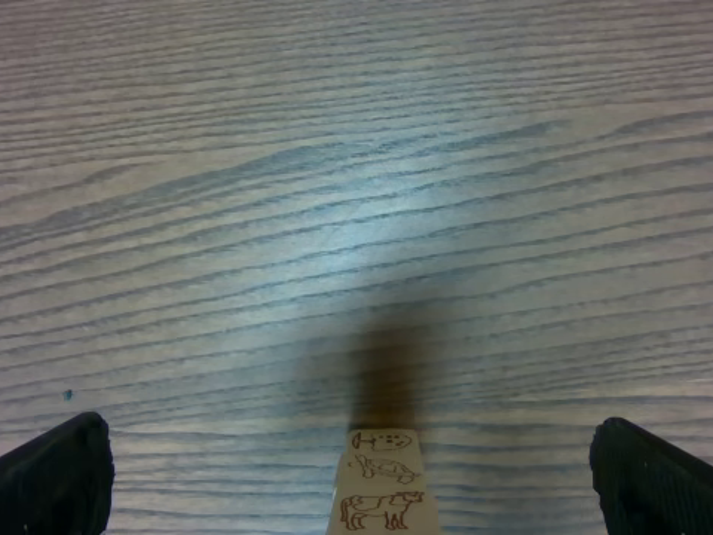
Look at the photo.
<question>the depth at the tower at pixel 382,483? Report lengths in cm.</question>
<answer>15.2 centimetres</answer>
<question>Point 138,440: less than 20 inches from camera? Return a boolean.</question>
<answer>True</answer>
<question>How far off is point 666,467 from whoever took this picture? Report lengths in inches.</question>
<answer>2.9 inches</answer>
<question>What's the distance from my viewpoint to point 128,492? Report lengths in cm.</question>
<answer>21.8 centimetres</answer>
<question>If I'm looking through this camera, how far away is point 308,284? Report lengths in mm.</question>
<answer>215 millimetres</answer>
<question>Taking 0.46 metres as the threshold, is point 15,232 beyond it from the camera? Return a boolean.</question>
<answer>False</answer>
